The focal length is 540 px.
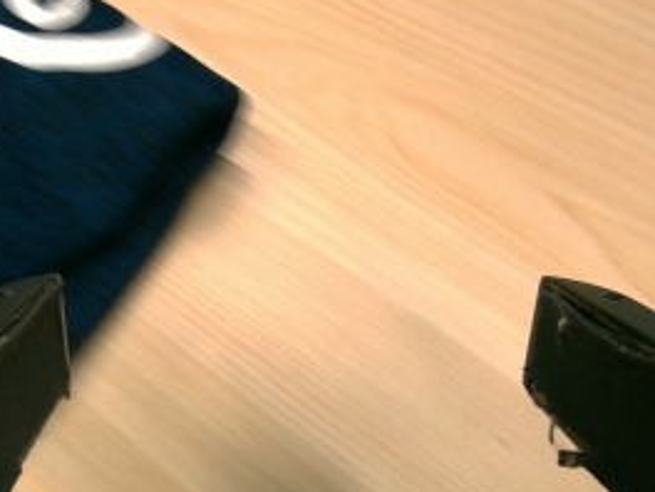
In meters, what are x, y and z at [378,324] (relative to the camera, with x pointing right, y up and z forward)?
(0.015, -0.024, 0.170)

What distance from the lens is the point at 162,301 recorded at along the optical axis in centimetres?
16.2

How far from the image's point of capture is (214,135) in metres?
0.189

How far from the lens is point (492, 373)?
0.168 m

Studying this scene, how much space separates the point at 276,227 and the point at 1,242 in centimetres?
8.5

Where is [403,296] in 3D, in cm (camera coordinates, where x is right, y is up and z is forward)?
(2.3, -1.6, 17.6)

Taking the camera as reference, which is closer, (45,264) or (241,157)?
(45,264)

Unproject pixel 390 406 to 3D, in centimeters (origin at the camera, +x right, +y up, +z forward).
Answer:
(1.8, -4.6, 15.8)

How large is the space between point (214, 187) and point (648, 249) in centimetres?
14.9

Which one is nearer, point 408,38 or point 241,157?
point 241,157

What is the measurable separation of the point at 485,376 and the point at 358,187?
7.5cm

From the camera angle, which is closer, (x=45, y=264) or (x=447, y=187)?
(x=45, y=264)

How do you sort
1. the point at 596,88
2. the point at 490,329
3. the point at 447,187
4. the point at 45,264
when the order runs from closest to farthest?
the point at 45,264, the point at 490,329, the point at 447,187, the point at 596,88

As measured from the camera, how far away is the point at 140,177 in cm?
16.3

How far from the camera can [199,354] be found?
156mm

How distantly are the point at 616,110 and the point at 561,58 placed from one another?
0.032 m

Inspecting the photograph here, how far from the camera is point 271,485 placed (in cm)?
14.2

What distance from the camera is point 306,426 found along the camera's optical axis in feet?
0.495

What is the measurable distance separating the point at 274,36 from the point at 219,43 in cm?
2.3

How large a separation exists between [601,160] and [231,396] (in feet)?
0.528

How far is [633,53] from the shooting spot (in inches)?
9.81

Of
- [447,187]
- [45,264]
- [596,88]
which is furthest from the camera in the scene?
[596,88]

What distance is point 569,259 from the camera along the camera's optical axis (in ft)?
0.630
